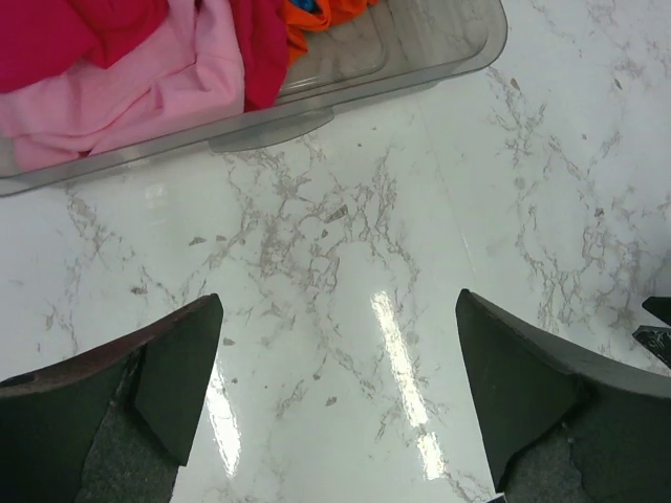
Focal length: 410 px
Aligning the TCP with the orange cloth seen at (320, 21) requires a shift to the left.
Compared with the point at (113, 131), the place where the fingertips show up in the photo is lower.
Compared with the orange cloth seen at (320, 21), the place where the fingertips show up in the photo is lower.
